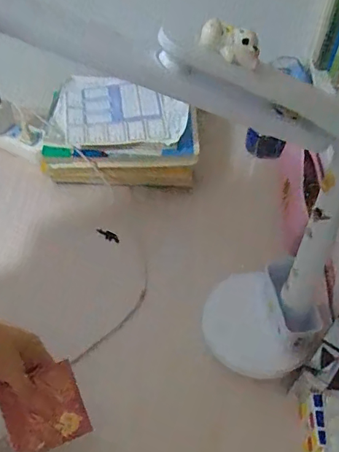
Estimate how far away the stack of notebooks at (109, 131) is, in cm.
75.6
